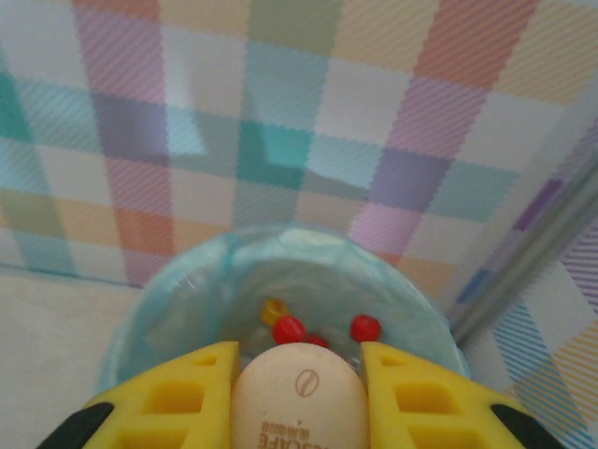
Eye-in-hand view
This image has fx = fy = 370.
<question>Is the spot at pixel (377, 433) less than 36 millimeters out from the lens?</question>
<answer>no</answer>
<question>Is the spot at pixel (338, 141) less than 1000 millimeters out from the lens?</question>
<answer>yes</answer>
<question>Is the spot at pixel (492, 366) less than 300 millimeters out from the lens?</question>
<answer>no</answer>
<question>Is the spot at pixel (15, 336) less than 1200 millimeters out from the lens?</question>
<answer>yes</answer>
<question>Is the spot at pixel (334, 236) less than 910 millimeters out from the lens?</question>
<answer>yes</answer>
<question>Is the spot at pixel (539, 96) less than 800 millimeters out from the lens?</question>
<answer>yes</answer>
